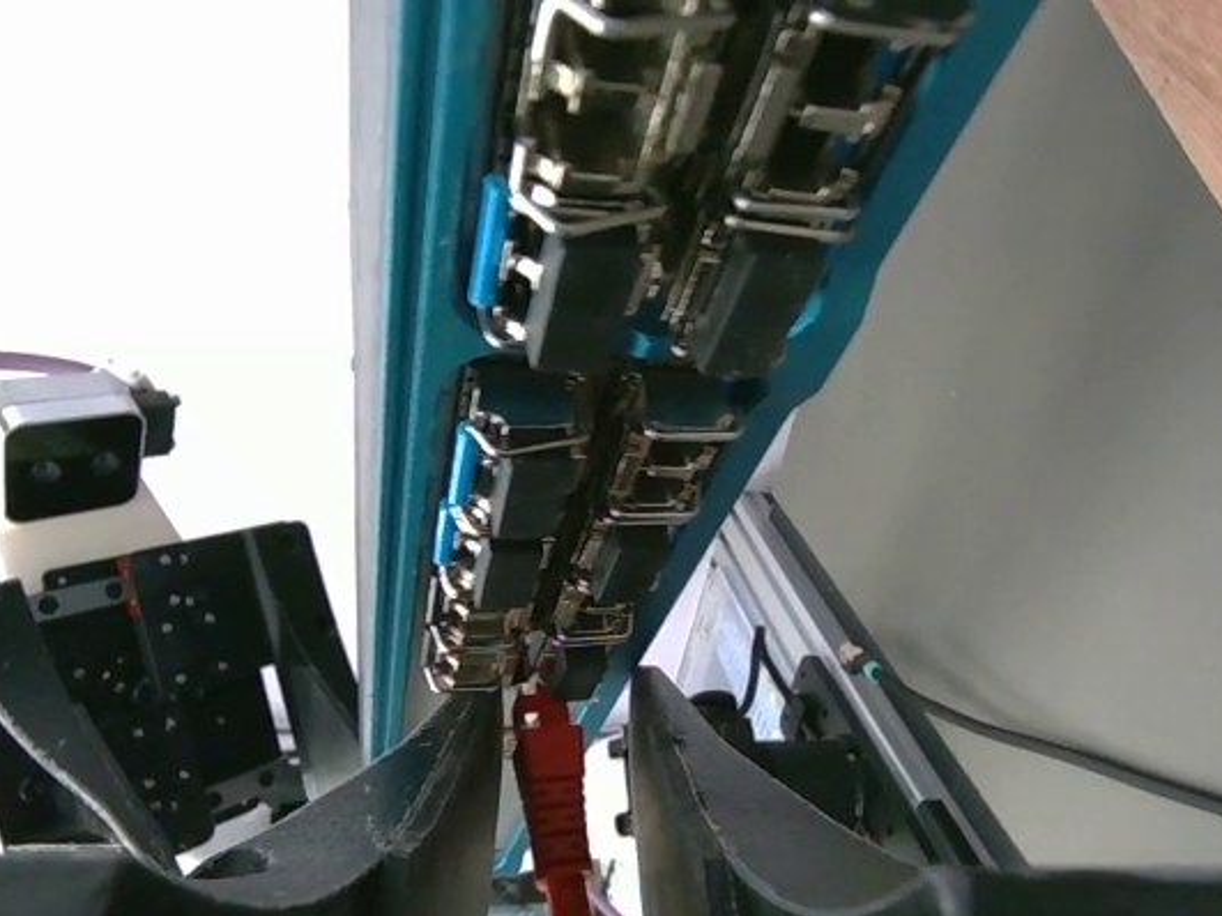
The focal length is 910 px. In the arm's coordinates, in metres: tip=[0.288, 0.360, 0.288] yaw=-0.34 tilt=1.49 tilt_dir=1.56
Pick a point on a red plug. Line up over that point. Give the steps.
Red plug: at (541, 772)
Where the gripper would land: (564, 682)
Gap right in the picture ~ 0.011 m (as if seen from straight overhead; perspective puts the point's pixel left of the landing spot)
Gap up in the picture ~ -0.016 m
Picture right, in the arm's axes = (cos(yaw), sin(yaw)) = (cos(-0.34), sin(-0.34)) = (0.943, -0.333)
Picture up, in the arm's axes = (-sin(yaw), cos(yaw)) = (0.333, 0.943)
Move = gap right * picture right + gap up * picture up = 0.011 * (0.943, -0.333) + (-0.016) * (0.333, 0.943) = (0.005, -0.019) m
Goal = tip + move = (0.288, 0.360) + (0.005, -0.019) = (0.293, 0.341) m
Distance to move = sqrt(0.005**2 + (-0.019)**2) = 0.01965 m
Lined up already (within 0.02 m)? 0.01965 < 0.02, so yes
